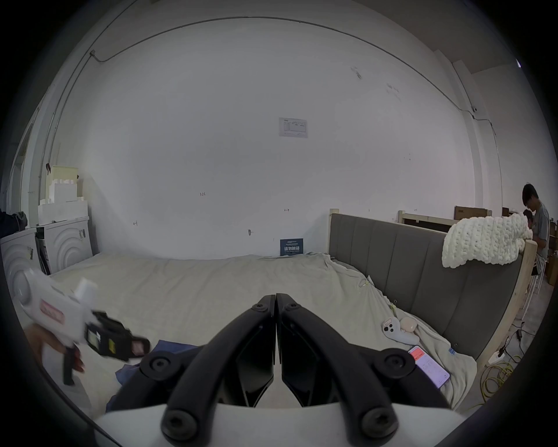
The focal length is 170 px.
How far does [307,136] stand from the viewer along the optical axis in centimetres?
116.8

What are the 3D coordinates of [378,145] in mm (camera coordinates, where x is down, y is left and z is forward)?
(-739, -934, 1270)

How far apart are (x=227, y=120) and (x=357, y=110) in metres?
1.17

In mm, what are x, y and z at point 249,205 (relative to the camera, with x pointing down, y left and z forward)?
(-132, 213, 1172)

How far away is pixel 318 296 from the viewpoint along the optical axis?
2.029 feet

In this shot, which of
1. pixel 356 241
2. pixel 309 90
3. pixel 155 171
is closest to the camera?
pixel 356 241

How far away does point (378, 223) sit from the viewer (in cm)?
65.6

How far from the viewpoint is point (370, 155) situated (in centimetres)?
127.0

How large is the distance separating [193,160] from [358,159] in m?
1.34

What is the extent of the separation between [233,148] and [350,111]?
1.09 meters

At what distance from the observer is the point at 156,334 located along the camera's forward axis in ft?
1.15

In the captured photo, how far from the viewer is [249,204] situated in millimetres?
1170

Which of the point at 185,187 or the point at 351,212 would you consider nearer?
the point at 185,187

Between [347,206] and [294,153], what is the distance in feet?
1.98

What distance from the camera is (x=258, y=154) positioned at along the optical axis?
1.13 metres

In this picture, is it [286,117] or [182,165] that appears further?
[286,117]

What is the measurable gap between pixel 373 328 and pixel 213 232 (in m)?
1.12

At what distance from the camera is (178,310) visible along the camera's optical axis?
0.49 meters

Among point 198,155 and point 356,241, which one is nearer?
point 356,241

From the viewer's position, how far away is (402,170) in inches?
53.10

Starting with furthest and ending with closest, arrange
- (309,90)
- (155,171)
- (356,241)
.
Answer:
1. (309,90)
2. (155,171)
3. (356,241)

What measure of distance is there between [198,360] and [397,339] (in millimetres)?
546

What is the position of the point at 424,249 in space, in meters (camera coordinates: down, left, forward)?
(0.081, -0.466, 0.392)
